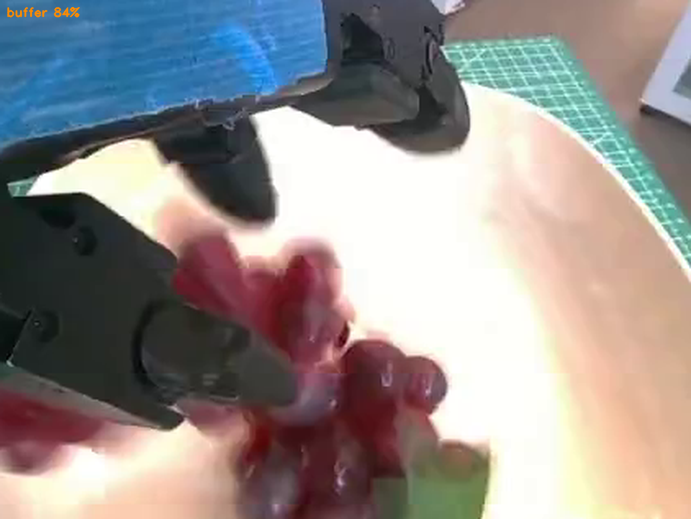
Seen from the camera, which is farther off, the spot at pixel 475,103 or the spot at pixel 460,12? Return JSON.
{"result": "spot at pixel 460,12"}
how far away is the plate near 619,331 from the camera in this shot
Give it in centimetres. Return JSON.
{"result_cm": 24.6}
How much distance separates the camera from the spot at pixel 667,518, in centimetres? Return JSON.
{"result_cm": 20.7}
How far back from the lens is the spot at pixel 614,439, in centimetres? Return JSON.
{"result_cm": 23.2}
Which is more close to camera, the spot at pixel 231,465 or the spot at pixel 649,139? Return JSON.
{"result": "spot at pixel 231,465"}
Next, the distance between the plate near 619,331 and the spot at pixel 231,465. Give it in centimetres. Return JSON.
{"result_cm": 15.1}
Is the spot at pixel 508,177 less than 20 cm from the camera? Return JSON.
{"result": false}
